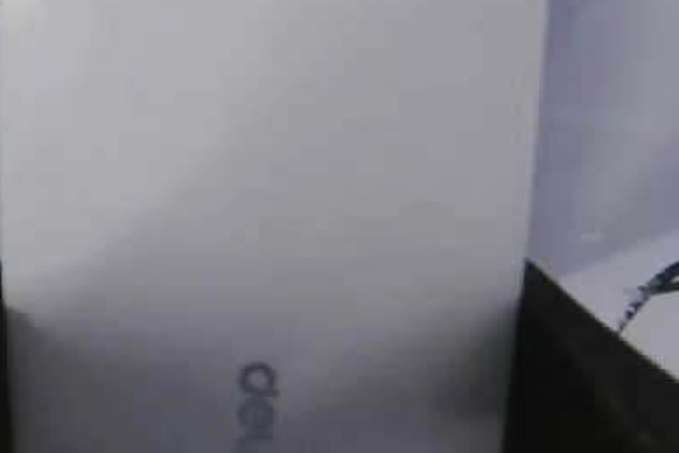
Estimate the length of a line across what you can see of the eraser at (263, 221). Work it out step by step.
Actual span ~ 6.0 cm
Endpoints: (0, 221), (527, 221)
Apparent span = 527 - 0 = 527 px
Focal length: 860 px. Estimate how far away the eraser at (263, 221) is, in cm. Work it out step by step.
Distance from the camera = focal length * actual span / apparent span = 860 * 6.0 / 527 = 9.8 cm
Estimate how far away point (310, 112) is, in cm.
9.5
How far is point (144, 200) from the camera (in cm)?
9.7
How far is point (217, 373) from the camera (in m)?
0.10
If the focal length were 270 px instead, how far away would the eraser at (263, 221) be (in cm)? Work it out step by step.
Distance from the camera = focal length * actual span / apparent span = 270 * 6.0 / 527 = 3.1 cm
